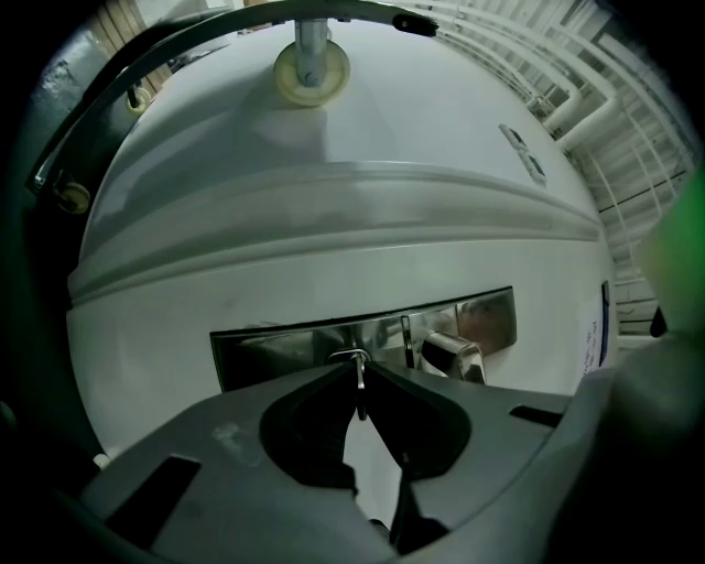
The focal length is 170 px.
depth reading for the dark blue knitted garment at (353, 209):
Not found
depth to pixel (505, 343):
14.1 cm
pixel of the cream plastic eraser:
Not in this picture
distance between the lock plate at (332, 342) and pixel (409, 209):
15.2 cm
